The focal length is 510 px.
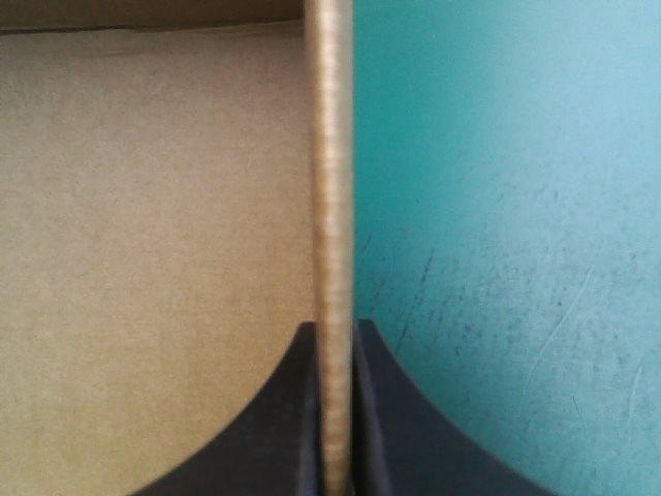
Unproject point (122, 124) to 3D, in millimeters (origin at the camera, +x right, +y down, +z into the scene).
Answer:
(-73, -35, 182)

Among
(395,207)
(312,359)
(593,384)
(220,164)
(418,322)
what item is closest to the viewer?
(312,359)

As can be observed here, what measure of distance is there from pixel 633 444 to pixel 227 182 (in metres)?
0.230

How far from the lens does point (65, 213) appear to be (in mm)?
186

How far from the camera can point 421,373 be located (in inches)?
11.91

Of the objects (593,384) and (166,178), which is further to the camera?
(593,384)

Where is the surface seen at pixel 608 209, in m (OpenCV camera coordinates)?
(0.166, -0.009, 0.307)

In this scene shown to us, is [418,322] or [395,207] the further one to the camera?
[395,207]

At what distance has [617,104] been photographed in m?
0.336

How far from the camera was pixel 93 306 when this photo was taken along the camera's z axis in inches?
7.44

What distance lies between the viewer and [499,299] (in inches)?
12.06

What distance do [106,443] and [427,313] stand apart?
193mm

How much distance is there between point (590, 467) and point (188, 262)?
216 millimetres

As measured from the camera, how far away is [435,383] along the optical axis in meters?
0.297

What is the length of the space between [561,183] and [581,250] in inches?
1.89

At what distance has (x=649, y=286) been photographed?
0.279 m

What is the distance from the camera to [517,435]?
0.882ft
